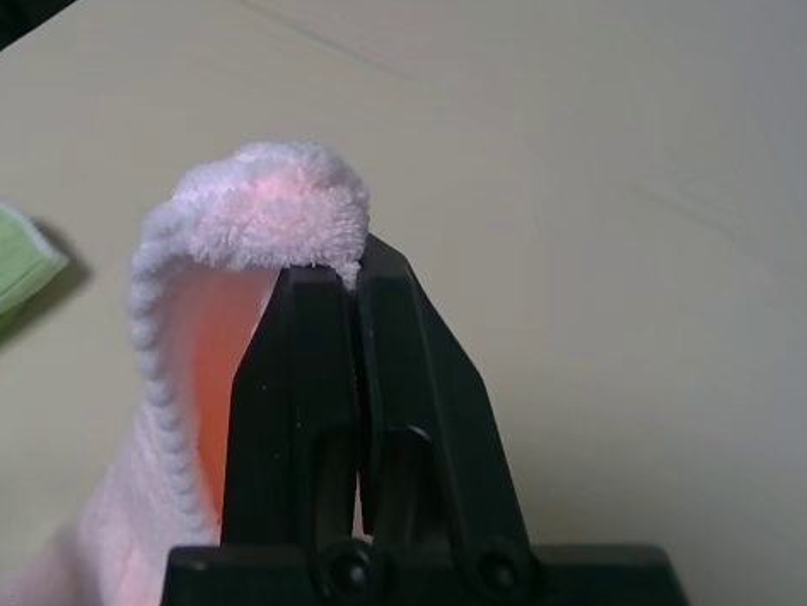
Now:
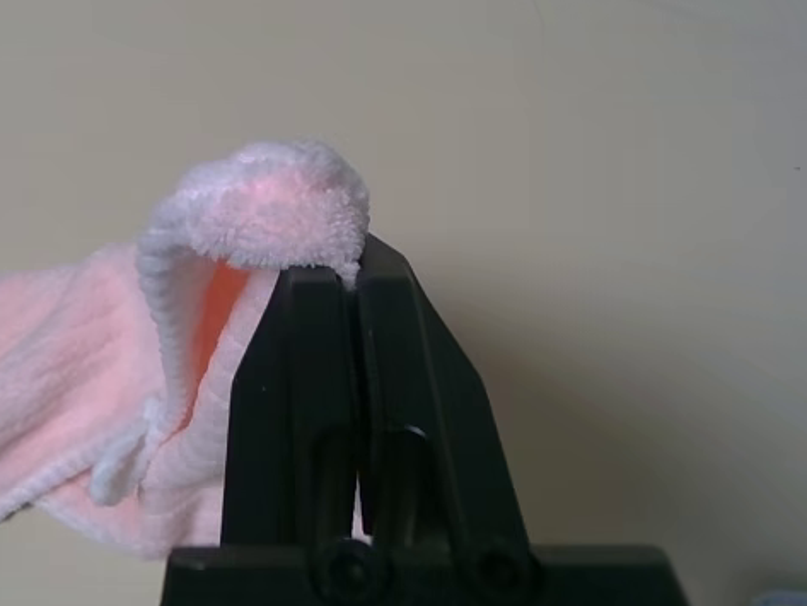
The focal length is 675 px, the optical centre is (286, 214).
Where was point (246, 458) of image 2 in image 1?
on the gripper
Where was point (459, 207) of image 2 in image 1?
[645, 487]
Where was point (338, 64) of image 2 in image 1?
[513, 307]
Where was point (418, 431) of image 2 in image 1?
on the gripper
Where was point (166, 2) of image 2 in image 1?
hidden
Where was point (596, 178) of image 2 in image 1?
[800, 477]
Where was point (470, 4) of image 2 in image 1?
[648, 261]
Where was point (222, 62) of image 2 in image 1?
hidden
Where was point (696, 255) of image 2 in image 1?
out of view
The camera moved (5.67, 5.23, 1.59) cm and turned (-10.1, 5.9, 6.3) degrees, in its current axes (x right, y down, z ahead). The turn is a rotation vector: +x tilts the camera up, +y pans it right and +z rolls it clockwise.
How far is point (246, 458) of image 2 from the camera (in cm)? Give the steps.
Match in image 1: it moves with the camera, so can't triangulate
Depth by eye ~ 8.2 cm
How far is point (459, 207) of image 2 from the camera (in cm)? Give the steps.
Match in image 1: (645, 487)
Lens distortion: small
Without the rotation = (645, 487) rotated by (10.1, -5.9, -6.3) degrees = (565, 314)
Disparity in y = 314 - 207 = 107 px
Pixels from centre = 314 - 214 = 100 px
Depth = (focal length * move down - pixels from centre * move ahead) / disparity = (675 * 5.23 - 100 * 1.59) / 107 = (3530.25 - 159) / 107 = 3371.25 / 107 = 31.5 cm
